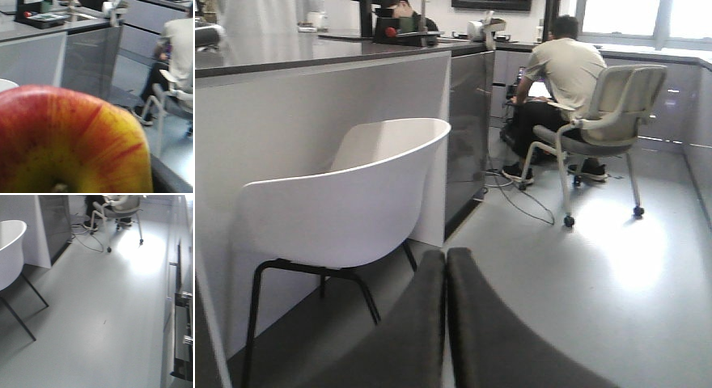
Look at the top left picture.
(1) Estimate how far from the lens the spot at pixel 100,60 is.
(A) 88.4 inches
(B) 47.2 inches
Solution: (A) 88.4 inches
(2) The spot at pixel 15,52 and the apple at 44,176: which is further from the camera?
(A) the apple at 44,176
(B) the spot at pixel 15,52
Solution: (B) the spot at pixel 15,52
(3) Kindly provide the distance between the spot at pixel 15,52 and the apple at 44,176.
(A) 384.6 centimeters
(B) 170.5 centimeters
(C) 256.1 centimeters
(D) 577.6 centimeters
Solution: (B) 170.5 centimeters
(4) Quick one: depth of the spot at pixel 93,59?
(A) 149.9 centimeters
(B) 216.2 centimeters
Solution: (B) 216.2 centimeters
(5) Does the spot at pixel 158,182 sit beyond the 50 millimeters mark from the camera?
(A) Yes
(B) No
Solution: (A) Yes
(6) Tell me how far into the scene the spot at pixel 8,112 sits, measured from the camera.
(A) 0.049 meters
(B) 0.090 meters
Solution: (B) 0.090 meters
